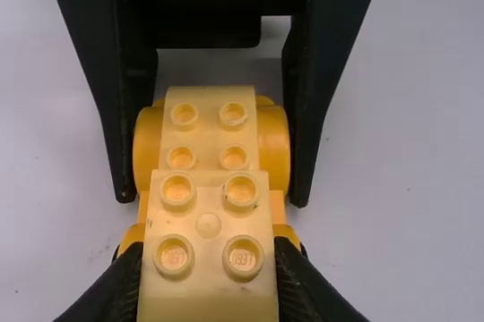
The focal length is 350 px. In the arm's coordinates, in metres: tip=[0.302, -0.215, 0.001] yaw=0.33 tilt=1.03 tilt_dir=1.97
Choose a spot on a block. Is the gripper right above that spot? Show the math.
Block: pixel (208, 311)
Where the gripper would land: (210, 258)
Error right in the image ≈ 0.001 m
Error up in the image ≈ -0.014 m
Image right, in the arm's axes = (cos(yaw), sin(yaw)) = (cos(0.33), sin(0.33)) = (0.946, 0.324)
Image up, in the arm's axes = (-sin(yaw), cos(yaw)) = (-0.324, 0.946)
Move = error right × image right + error up × image up = 0.001 × (0.946, 0.324) + (-0.014) × (-0.324, 0.946) = (0.005, -0.013) m
New position = tip + move = (0.302, -0.215) + (0.005, -0.013) = (0.307, -0.228) m
Distance to move = √(0.005² + (-0.013)²) = 0.014 m
Lined up (within 0.02 m)? 0.014 < 0.02, so yes
